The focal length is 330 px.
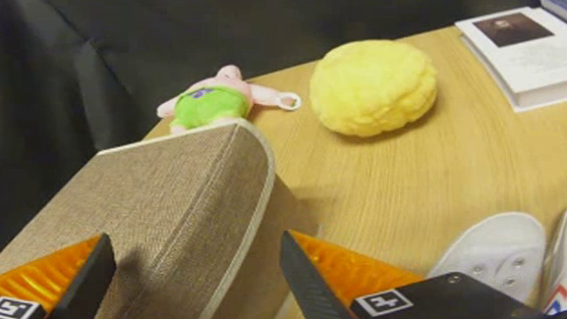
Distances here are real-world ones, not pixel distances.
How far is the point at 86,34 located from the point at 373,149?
94.8cm

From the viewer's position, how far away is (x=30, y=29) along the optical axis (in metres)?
0.746

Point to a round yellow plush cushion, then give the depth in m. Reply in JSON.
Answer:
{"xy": [373, 88], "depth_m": 0.328}

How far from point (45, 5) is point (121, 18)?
0.308 meters

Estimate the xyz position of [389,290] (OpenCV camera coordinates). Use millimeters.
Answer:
(36, 47, 95)

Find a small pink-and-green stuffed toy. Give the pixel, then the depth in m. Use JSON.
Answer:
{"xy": [218, 102], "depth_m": 0.501}

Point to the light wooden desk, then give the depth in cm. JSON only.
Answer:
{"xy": [450, 173], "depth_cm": 30.6}

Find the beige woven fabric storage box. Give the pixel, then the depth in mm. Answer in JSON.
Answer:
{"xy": [175, 255], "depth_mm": 143}

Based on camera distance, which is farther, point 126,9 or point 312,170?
point 126,9

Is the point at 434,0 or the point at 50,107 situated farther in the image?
the point at 50,107

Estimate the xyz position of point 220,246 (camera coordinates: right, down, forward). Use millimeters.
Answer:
(-30, 52, 165)

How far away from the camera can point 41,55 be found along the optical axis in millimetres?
800

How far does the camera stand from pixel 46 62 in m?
0.818

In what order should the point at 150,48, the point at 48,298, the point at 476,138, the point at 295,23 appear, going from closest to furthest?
the point at 48,298, the point at 476,138, the point at 295,23, the point at 150,48

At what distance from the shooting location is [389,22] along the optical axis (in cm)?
62.1

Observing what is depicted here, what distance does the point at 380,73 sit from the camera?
1.076ft

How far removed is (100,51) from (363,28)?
803 mm

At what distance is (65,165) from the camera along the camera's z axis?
2.943 feet

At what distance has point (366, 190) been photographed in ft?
1.140

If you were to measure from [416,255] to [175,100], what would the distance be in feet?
1.569

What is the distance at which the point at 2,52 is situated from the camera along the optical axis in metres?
0.678
